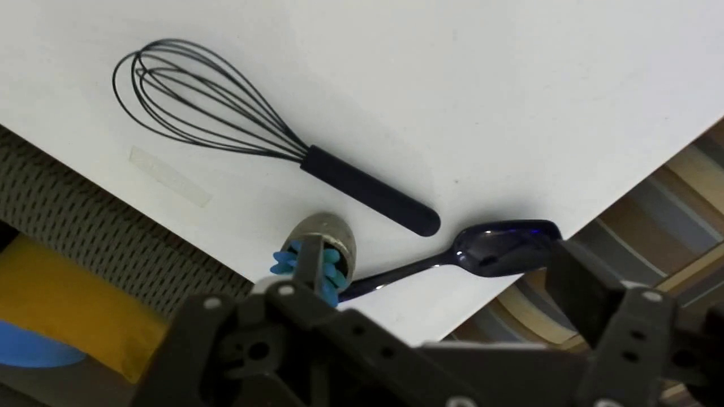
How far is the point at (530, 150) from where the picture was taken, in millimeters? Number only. 318
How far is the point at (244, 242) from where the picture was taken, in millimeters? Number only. 391
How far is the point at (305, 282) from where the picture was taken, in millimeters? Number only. 123
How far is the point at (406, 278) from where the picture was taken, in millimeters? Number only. 388
